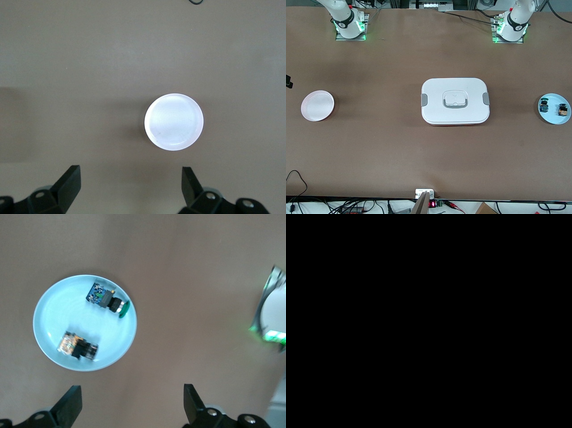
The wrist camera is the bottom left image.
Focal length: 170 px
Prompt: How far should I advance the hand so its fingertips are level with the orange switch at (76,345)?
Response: 15.2cm.

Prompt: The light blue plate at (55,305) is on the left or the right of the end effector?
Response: Left.

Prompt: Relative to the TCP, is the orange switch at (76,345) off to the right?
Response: Nope.

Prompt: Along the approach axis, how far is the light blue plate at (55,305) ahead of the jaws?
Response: 15.5cm.

